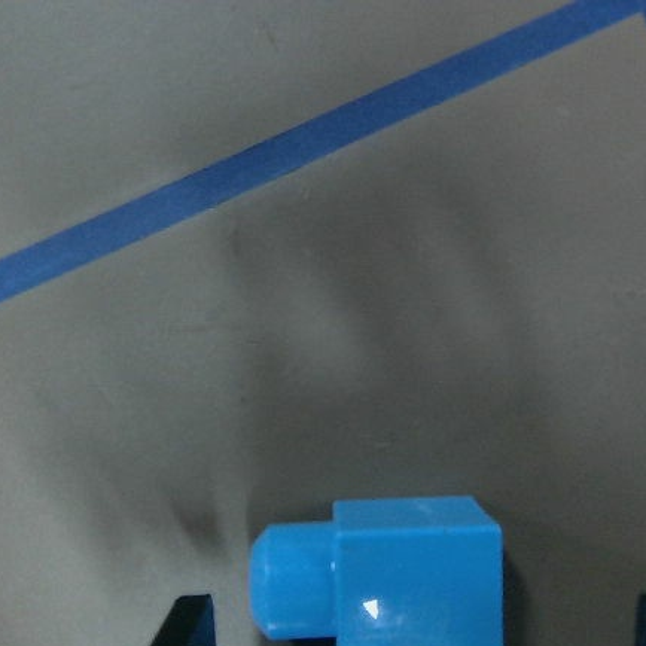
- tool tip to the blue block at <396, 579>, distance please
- 13 mm
